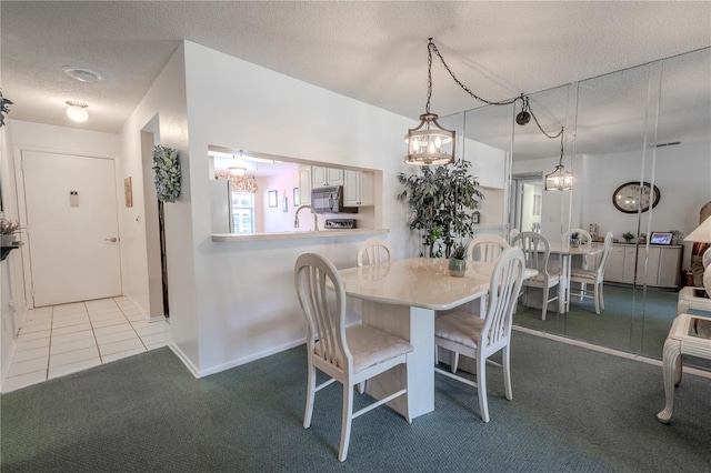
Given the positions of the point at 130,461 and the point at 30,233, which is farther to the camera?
the point at 30,233

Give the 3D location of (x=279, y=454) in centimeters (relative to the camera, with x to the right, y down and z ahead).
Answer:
(-39, 112, 156)

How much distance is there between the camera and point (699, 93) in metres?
2.88

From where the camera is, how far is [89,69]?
249cm

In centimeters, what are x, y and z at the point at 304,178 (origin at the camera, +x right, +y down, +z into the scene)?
(-92, -106, 552)

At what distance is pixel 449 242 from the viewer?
3.79 metres

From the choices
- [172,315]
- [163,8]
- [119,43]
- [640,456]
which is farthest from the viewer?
[172,315]

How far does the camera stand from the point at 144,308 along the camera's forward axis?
12.2 feet

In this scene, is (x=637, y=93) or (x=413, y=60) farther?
(x=637, y=93)

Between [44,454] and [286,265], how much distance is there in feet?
5.81

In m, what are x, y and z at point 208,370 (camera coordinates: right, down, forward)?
(-1.13, 1.03, 2.33)

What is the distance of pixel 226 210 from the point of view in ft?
11.9

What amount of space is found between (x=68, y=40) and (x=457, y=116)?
3729 millimetres

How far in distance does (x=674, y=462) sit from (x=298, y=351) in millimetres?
2441

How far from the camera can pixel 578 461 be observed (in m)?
1.50

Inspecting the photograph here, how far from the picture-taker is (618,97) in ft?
9.87

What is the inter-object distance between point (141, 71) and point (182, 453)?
113 inches

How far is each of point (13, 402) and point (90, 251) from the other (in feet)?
9.65

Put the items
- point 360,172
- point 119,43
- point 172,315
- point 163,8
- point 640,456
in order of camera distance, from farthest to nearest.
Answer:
point 360,172, point 172,315, point 119,43, point 163,8, point 640,456

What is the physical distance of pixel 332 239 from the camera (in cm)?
310

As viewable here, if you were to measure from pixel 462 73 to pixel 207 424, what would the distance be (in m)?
3.27

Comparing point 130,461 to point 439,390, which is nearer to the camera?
point 130,461

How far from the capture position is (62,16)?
1850mm
